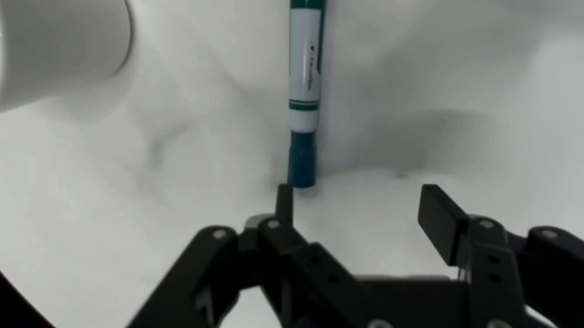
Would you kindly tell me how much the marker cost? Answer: I'm sorry, but the photo can't show what the marker cost.
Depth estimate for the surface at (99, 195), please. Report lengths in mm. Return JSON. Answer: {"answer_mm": 253}
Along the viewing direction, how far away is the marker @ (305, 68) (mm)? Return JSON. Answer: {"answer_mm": 174}
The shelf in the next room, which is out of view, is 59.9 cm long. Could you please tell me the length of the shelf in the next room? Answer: It is 59.9 cm.
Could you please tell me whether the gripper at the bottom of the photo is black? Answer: Yes, the gripper is black.
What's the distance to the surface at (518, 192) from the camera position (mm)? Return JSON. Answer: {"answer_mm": 185}
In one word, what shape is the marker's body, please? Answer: Cylindrical
